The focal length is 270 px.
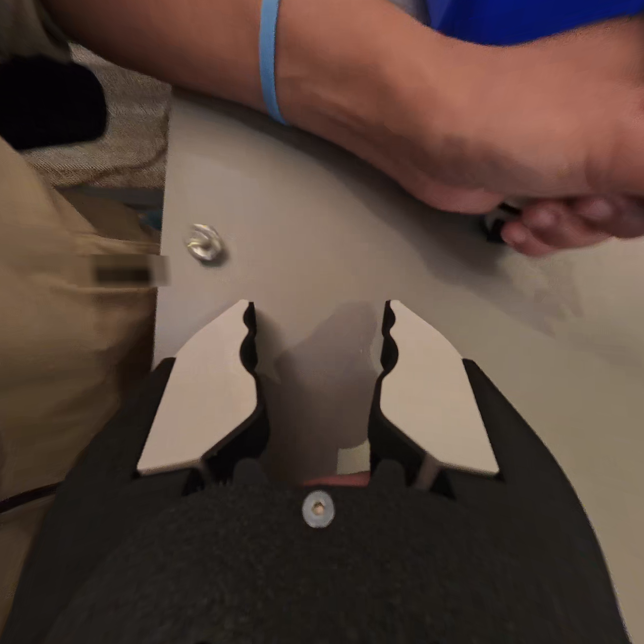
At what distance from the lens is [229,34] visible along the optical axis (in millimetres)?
130

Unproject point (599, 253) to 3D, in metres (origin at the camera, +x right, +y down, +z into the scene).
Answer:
(0.189, -0.047, 0.184)

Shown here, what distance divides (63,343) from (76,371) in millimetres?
17

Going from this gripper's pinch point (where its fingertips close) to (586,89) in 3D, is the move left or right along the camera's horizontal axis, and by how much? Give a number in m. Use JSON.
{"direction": "right", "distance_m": 0.090}

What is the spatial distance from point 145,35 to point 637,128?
219 millimetres

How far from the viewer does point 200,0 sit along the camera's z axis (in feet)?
0.41

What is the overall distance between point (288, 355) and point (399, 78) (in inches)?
5.33

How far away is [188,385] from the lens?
0.259ft

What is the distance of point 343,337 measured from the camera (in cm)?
15.3

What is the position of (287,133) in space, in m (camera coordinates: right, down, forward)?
(-0.022, -0.123, 0.176)

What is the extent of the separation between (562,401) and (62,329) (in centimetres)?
27.1

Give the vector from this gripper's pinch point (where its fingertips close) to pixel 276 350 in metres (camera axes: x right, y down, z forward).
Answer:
(-0.024, 0.025, 0.004)

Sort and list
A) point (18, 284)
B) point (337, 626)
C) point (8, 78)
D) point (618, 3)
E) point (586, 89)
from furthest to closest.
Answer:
point (8, 78) > point (618, 3) > point (18, 284) > point (586, 89) > point (337, 626)

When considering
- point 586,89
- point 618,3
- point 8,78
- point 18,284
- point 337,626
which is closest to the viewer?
point 337,626

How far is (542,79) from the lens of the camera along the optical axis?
0.317 feet

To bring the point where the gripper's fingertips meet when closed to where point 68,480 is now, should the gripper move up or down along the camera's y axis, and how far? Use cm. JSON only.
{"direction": "down", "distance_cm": 4.3}

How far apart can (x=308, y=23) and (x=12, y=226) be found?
15.7cm

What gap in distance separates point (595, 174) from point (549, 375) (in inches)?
4.51

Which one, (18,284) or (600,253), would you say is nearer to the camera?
(18,284)

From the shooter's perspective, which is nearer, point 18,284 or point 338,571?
point 338,571

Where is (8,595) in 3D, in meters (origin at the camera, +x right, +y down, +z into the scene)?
(-0.141, 0.124, 0.122)

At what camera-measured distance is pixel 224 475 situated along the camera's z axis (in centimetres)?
6.7

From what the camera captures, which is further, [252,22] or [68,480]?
[252,22]

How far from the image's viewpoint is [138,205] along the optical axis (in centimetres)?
91.2

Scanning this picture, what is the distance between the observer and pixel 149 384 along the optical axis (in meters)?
0.08

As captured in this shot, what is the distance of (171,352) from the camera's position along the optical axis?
0.14 m

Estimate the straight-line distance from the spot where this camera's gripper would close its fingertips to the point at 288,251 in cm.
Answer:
4.1
